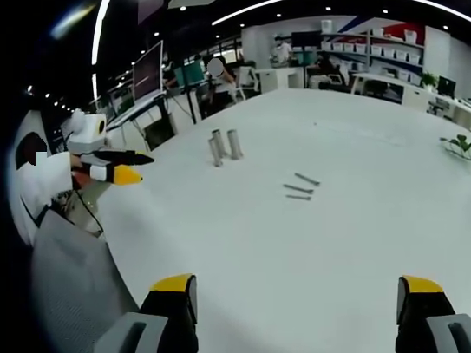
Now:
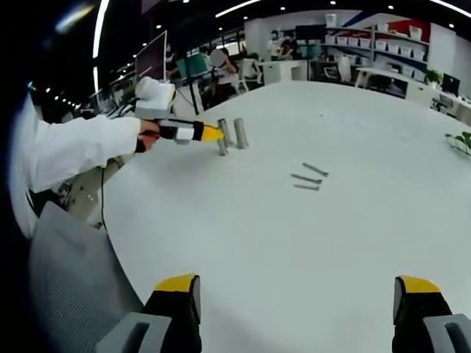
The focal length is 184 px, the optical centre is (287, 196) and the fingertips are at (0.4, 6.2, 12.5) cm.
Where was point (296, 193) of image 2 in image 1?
[289, 202]
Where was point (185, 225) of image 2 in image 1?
[181, 233]
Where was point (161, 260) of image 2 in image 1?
[159, 266]
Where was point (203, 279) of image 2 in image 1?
[199, 280]
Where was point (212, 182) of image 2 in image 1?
[207, 193]
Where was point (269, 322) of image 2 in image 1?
[264, 326]
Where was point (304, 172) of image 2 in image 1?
[296, 182]
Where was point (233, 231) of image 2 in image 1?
[227, 239]
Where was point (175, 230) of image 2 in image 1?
[172, 238]
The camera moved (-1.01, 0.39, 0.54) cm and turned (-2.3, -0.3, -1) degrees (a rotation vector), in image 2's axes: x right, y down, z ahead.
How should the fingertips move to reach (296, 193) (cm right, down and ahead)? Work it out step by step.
Match in image 1: (289, 202)
Lens distortion: small
Corrected for the turn = (289, 202) rotated by (2.3, 0.3, 1) degrees = (290, 195)
Shift in x = 290 - 296 = -6 px, too small to triangulate
Estimated depth: about 27.1 cm
Right of the camera: about 1.3 cm
Down from the camera: about -0.6 cm
Offset = (right, down, depth) - fingertips = (1.3, -0.6, 27.1) - (0.4, 6.2, 12.5) = (0.9, -6.8, 14.6) cm
Between the fingers? no
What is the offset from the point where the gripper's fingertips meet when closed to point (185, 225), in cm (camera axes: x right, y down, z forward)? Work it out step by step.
Match in image 1: (181, 233)
Lens distortion: too large to triangulate
Estimated depth: about 23.8 cm
Right of the camera: about -15.1 cm
Down from the camera: about 4.1 cm
Offset = (right, down, depth) - fingertips = (-15.1, 4.1, 23.8) - (0.4, 6.2, 12.5) = (-15.5, -2.1, 11.3) cm
Between the fingers? no
